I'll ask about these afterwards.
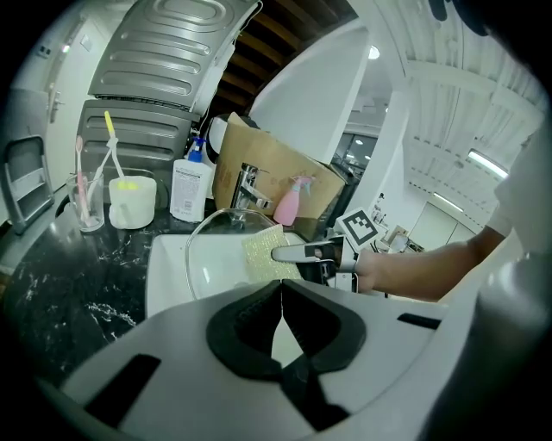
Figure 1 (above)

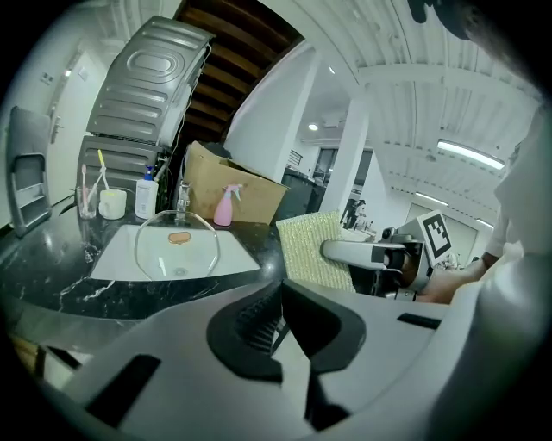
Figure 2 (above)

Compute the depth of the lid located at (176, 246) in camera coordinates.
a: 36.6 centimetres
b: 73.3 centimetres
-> a
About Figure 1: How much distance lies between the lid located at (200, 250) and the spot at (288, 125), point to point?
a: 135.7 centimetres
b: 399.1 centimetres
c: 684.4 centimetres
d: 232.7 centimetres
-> a
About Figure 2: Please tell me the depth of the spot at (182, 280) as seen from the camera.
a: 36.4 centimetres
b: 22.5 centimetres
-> b
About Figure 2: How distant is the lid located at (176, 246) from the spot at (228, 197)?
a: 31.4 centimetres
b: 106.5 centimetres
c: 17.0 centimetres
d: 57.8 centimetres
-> a
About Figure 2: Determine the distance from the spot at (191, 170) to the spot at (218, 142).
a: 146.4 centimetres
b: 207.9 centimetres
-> b
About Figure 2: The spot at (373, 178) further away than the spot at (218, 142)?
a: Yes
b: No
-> a
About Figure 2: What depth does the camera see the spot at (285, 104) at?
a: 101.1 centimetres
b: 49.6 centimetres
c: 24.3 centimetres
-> a
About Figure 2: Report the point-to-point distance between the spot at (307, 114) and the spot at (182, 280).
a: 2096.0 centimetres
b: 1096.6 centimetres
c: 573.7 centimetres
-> c
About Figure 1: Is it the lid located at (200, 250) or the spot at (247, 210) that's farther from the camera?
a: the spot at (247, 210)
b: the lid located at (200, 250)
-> a
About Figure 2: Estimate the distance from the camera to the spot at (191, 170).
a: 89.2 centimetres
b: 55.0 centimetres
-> b
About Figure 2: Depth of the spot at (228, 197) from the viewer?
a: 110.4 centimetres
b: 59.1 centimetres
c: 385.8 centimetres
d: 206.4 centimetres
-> b
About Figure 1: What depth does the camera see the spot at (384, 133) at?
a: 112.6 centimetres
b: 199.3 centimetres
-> a
